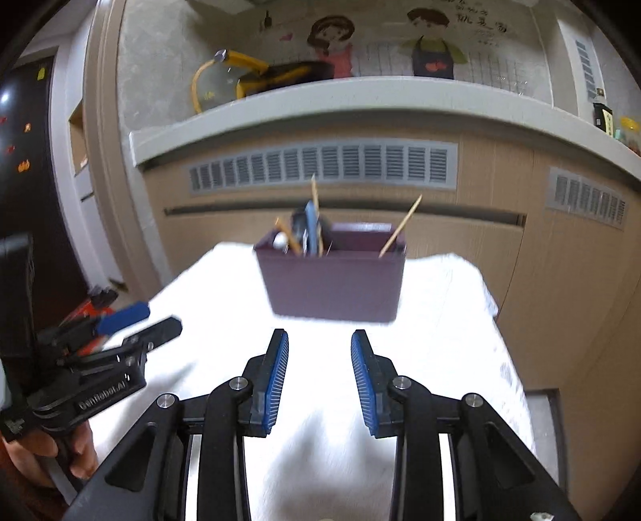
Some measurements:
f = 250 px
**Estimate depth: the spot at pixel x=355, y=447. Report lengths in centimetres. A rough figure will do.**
18 centimetres

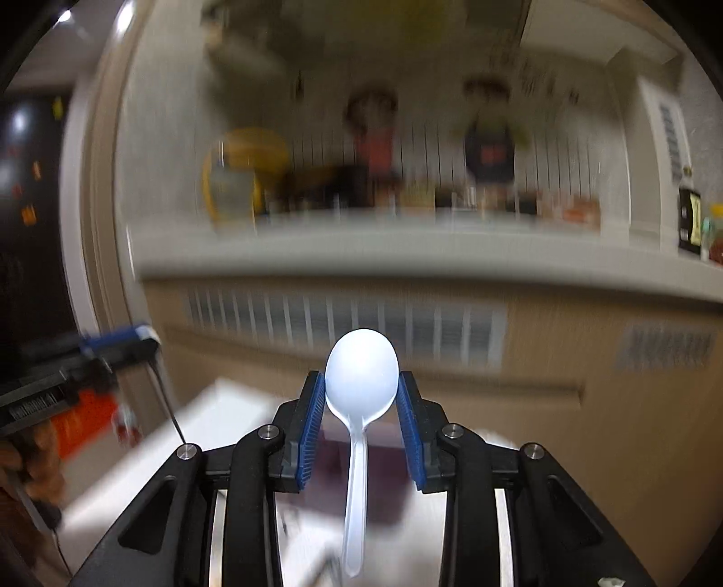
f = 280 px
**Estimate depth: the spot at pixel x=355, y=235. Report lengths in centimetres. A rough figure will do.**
32 centimetres

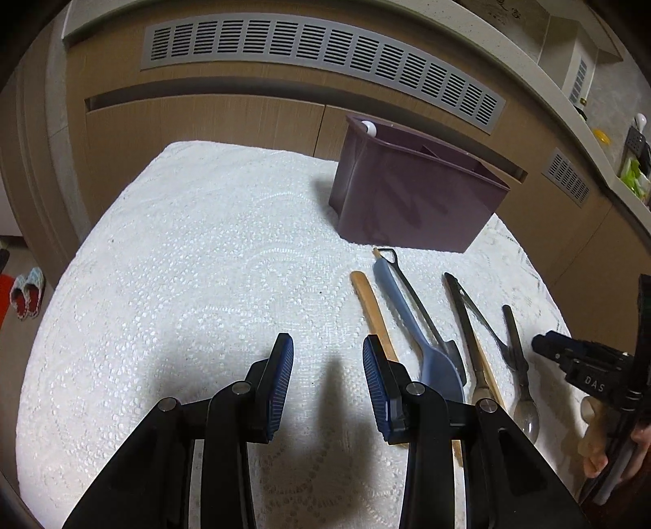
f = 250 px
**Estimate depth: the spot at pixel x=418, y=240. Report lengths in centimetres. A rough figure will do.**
27 centimetres

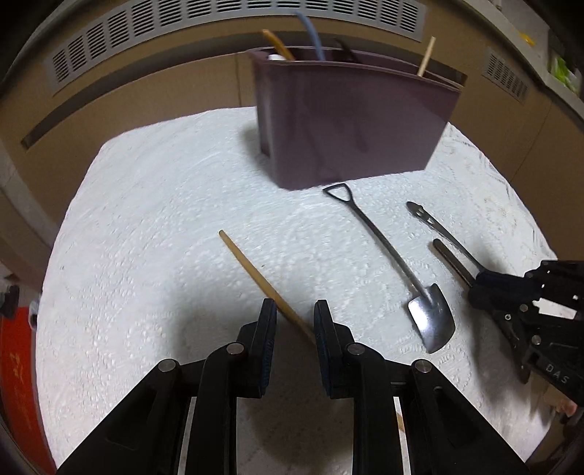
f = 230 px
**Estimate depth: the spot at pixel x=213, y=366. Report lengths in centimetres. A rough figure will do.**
7 centimetres

